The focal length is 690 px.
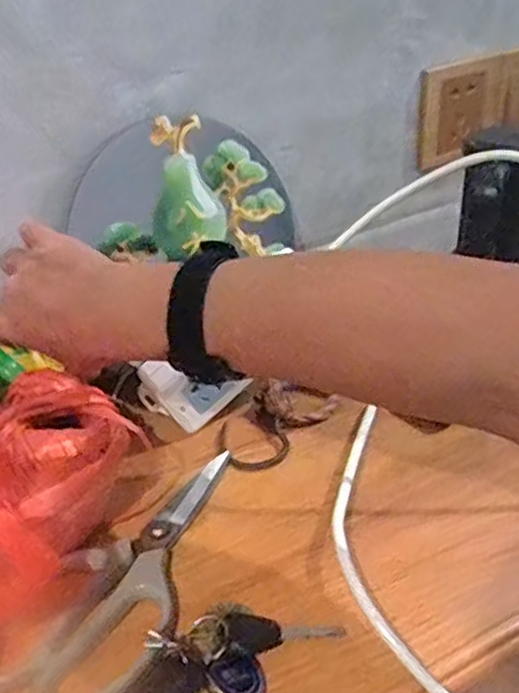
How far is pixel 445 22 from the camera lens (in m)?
0.60

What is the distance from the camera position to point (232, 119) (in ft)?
1.77

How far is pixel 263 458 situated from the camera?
0.49 metres

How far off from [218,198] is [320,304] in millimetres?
259

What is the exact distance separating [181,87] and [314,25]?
4.84 inches

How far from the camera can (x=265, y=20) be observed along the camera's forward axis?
20.62 inches

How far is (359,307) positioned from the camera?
11.59 inches

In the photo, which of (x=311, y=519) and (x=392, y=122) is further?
(x=392, y=122)

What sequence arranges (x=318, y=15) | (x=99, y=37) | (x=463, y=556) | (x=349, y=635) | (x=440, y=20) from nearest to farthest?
(x=349, y=635) → (x=463, y=556) → (x=99, y=37) → (x=318, y=15) → (x=440, y=20)

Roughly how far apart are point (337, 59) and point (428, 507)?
1.176ft

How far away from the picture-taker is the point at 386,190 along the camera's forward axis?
2.104ft

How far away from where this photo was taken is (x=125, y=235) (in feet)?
1.61

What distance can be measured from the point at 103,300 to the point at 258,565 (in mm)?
181

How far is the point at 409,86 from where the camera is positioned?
61.2cm

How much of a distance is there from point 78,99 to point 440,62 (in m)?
0.32

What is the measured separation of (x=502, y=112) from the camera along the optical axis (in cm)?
66.8

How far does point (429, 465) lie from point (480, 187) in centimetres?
21.4

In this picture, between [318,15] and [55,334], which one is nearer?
[55,334]

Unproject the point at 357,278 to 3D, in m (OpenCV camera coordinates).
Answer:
(0.042, -0.029, 0.299)

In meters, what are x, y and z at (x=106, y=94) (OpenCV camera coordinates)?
(-0.104, -0.171, 0.472)

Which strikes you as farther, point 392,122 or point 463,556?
point 392,122

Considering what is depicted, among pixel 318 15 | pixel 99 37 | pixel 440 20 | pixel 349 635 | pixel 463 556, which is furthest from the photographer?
pixel 440 20

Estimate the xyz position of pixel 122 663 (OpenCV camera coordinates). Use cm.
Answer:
(-7.1, 16.5, 35.3)
